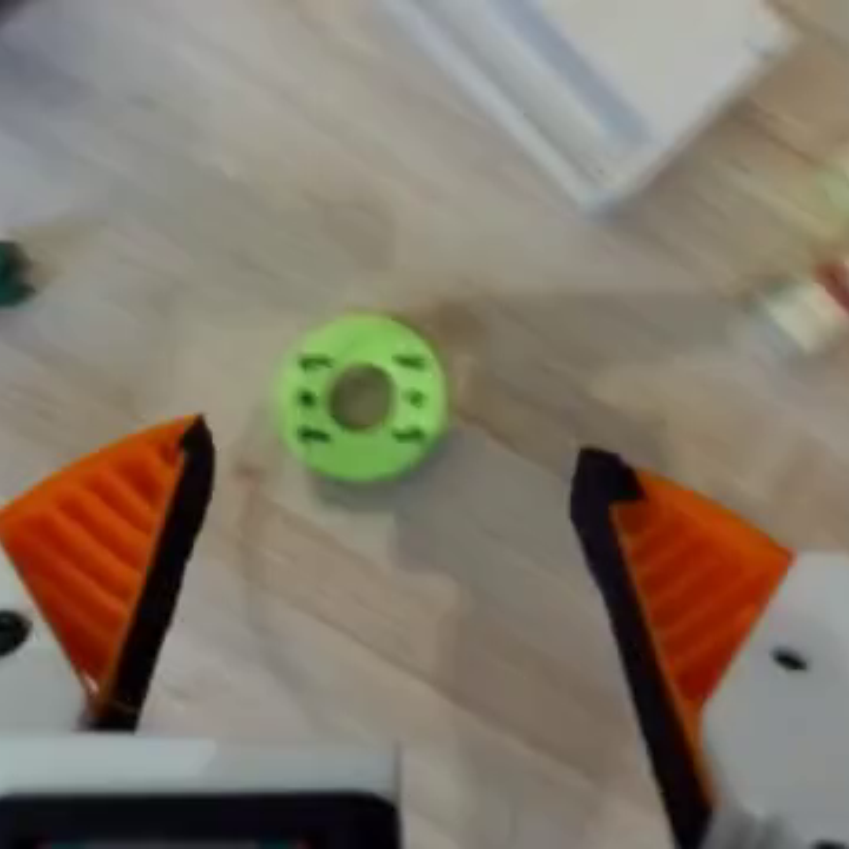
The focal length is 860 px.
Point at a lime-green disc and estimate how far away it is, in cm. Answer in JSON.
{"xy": [362, 395], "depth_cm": 46.3}
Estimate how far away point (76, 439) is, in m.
0.471
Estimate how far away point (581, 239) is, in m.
0.461
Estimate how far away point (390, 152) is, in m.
0.460
